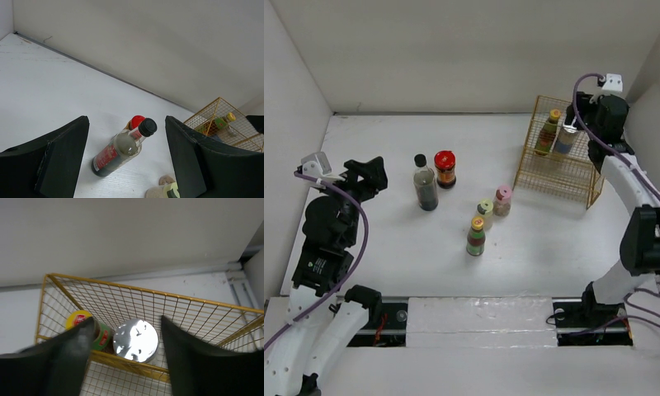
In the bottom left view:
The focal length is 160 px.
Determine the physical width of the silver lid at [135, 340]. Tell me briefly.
Approximately 0.057 meters.
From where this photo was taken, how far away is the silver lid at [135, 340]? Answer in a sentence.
The silver lid at [135, 340] sits about 0.201 meters away.
